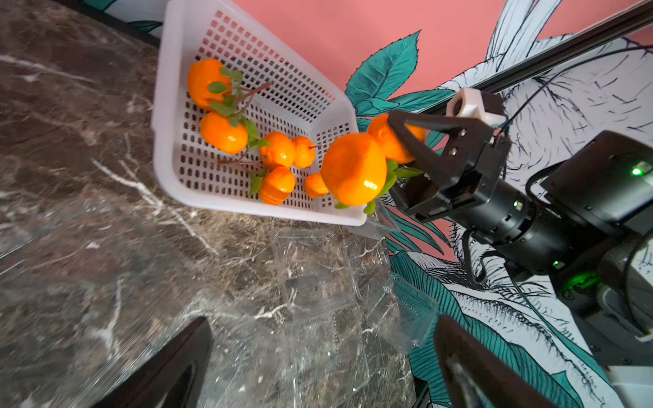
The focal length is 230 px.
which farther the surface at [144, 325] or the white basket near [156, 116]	surface at [144, 325]
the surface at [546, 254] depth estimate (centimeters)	21.1
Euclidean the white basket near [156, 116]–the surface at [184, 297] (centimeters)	19.8
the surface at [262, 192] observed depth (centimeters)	35.4
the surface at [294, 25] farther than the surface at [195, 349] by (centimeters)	29.4
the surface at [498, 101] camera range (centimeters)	25.3
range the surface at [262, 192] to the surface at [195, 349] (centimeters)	28.1
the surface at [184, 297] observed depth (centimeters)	28.1
